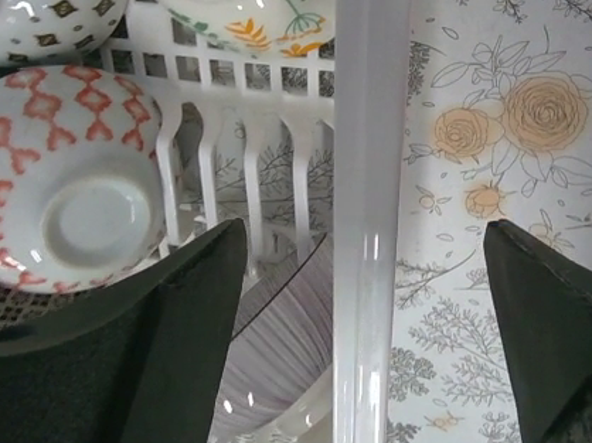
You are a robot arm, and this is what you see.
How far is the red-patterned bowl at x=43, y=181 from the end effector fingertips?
156 mm
